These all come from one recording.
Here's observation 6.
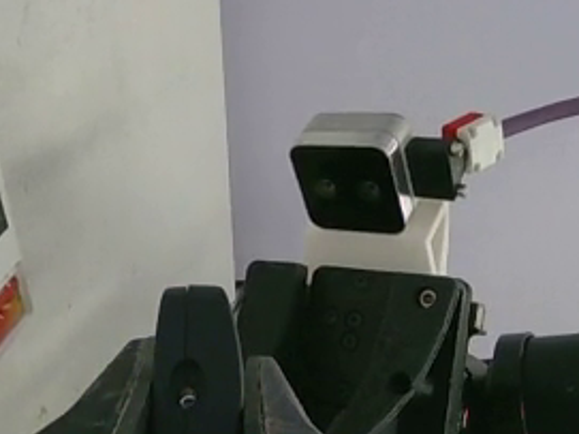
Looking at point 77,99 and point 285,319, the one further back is point 77,99.
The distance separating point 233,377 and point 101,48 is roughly 403 mm.
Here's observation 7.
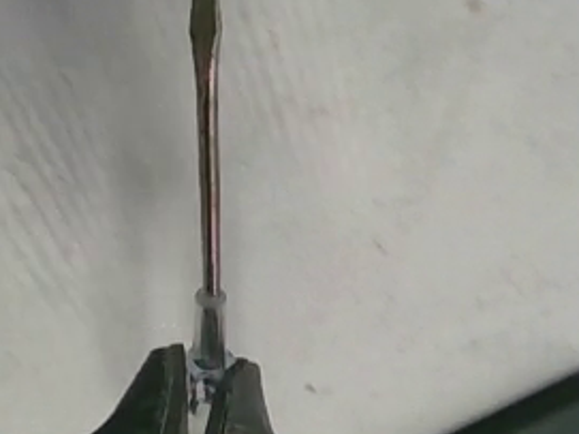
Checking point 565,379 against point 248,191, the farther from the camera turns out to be point 565,379.
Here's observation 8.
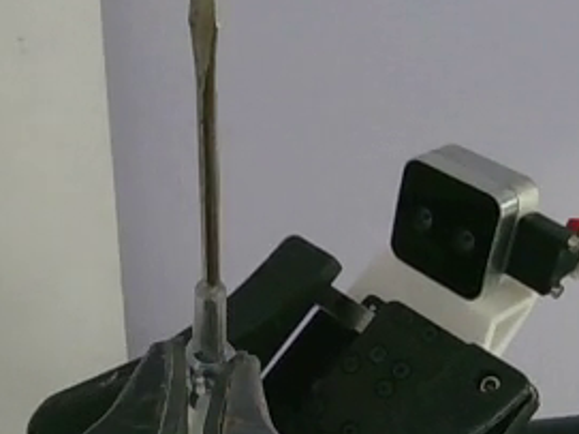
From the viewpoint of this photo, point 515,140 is 773 mm away.
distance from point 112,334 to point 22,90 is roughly 260 mm
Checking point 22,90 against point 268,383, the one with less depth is point 268,383.
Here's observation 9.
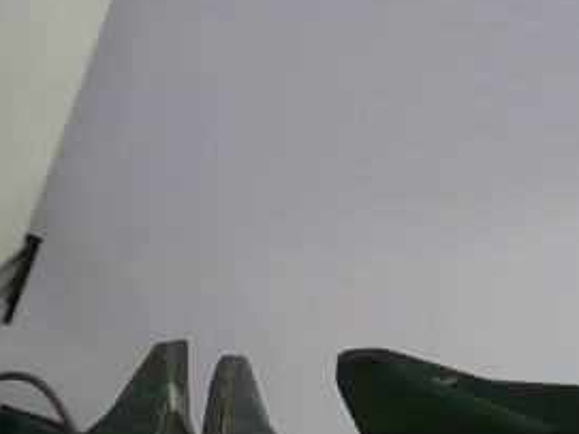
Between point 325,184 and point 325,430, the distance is 247 mm.
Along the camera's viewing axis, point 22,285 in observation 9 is 777 mm out.
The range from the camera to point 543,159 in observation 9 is 752 mm.
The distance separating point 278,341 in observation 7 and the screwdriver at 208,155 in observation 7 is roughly 74 mm.
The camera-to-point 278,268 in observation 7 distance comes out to 203 mm.
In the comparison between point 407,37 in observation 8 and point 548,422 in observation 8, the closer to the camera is point 548,422 in observation 8.
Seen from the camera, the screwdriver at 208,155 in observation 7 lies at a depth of 167 mm.
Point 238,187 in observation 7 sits 179 mm from the camera.
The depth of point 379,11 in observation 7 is 159 mm.
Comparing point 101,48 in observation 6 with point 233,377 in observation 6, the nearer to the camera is point 233,377 in observation 6.
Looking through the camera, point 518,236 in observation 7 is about 225 mm away.
